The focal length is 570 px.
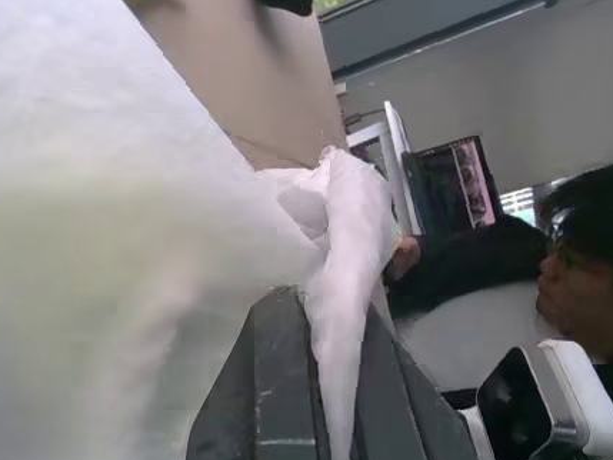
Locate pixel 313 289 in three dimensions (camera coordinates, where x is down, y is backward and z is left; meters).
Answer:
(0.009, -0.083, -0.001)

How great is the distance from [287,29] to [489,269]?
1.882ft

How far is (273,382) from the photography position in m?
0.067

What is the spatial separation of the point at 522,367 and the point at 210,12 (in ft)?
1.031

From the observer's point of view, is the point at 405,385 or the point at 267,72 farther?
the point at 267,72

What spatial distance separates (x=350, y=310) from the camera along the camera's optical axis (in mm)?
76

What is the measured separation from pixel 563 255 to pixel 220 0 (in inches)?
25.71

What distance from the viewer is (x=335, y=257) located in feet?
0.276

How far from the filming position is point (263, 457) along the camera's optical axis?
0.058m

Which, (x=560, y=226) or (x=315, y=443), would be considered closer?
(x=315, y=443)

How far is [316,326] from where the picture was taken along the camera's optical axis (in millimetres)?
75

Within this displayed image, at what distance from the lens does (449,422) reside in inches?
2.68

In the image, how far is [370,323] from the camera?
0.079m

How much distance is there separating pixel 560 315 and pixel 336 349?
0.891 metres

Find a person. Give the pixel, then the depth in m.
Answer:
[612,286], 0.836 m

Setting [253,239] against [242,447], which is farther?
[253,239]

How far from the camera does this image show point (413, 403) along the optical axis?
69mm

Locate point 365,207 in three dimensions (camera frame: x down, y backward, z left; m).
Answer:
(-0.003, -0.092, -0.009)
